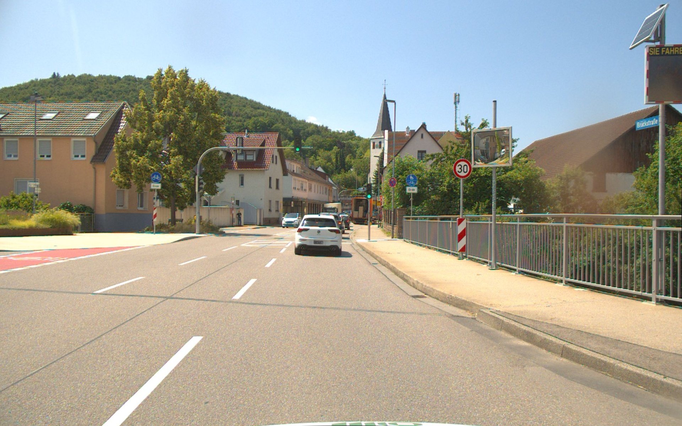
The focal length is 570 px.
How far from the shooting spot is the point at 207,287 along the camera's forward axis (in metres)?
11.3

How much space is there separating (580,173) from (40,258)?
3042 centimetres

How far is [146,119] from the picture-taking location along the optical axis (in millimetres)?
38581

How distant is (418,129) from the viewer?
67992 mm

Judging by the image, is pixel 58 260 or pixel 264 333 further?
pixel 58 260

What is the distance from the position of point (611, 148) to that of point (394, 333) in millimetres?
42179

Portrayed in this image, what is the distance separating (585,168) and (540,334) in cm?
4075

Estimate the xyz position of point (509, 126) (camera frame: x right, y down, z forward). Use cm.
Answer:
(390, -189, 1378)

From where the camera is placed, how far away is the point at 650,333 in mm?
6588

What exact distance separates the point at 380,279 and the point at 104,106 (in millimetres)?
38925

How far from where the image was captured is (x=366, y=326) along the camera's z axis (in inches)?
307

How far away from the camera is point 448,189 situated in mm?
34410

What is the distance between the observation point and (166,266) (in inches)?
606

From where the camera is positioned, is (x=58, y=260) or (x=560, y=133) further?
(x=560, y=133)

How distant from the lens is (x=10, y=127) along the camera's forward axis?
43537 millimetres

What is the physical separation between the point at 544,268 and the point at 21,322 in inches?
368

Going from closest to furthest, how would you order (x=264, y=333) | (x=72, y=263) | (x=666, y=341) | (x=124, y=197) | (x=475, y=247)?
(x=666, y=341) → (x=264, y=333) → (x=72, y=263) → (x=475, y=247) → (x=124, y=197)

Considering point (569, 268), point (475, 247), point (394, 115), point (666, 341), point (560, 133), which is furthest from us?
point (560, 133)

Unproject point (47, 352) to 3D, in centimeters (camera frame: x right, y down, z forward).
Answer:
(-321, 146, 616)

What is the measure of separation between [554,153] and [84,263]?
46.5 m

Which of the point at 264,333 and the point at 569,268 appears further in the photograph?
the point at 569,268

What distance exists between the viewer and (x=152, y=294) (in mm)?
10298

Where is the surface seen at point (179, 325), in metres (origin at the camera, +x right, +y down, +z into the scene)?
(-2.21, 1.46, 7.61)
